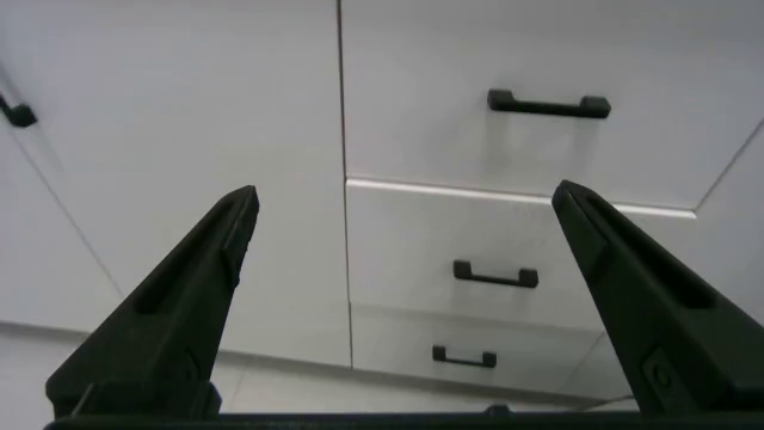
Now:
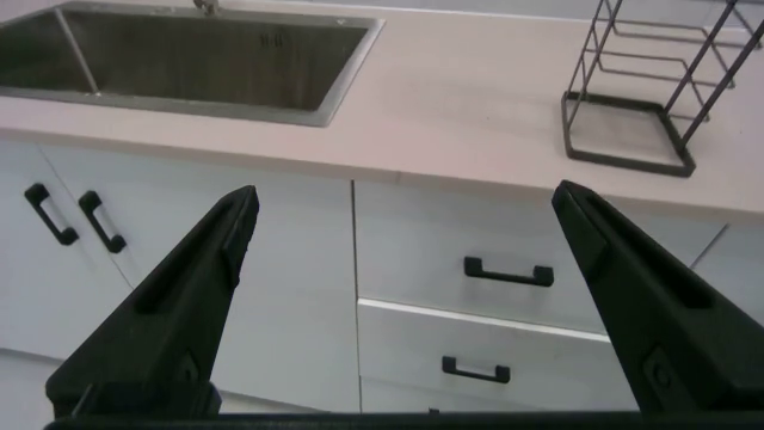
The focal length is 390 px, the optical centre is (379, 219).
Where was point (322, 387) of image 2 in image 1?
[305, 328]
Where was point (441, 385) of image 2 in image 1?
[448, 305]
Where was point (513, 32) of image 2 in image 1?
out of view
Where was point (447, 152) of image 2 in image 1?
out of view
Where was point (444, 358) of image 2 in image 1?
[454, 261]
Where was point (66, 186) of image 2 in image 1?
out of view
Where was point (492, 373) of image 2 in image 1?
[511, 277]
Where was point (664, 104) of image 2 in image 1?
out of view
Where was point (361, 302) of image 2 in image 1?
[350, 182]
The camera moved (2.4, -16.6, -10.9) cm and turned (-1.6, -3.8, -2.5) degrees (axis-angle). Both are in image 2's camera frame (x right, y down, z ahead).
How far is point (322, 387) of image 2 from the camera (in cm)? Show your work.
Match in image 1: (305, 328)
Lens distortion: small
With the camera's turn undone = (305, 328) rotated by (1.6, 3.8, 2.5) degrees = (328, 313)
Parallax in y = 313 - 387 = -74 px
Pixels from centre = 313 - 219 = 94 px
Depth = (focal length * move down - pixels from centre * move ahead) / parallax = (390 * (-16.6) - 94 * (-10.9)) / (-74) = (-6474 - (-1024.6)) / (-74) = -5449.4 / (-74) = 73.6 cm
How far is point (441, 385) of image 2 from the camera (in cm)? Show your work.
Match in image 1: (448, 305)
Lens distortion: small
With the camera's turn undone = (448, 305) rotated by (1.6, 3.8, 2.5) degrees = (471, 298)
Parallax in y = 298 - 385 = -87 px
Pixels from centre = 298 - 219 = 79 px
Depth = (focal length * move down - pixels from centre * move ahead) / parallax = (390 * (-16.6) - 79 * (-10.9)) / (-87) = (-6474 - (-861.1)) / (-87) = -5612.9 / (-87) = 64.5 cm
